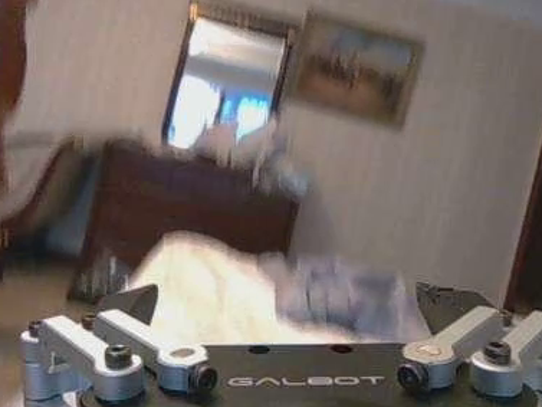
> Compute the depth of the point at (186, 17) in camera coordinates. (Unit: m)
Looks like 3.7 meters.
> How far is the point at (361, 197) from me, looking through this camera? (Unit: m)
3.8 meters, roughly.
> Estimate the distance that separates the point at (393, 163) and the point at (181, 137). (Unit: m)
Around 1.4 meters.
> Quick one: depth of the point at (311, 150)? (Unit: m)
The point at (311, 150) sits about 3.8 meters away.
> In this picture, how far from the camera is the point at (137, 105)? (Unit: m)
Around 3.7 meters.
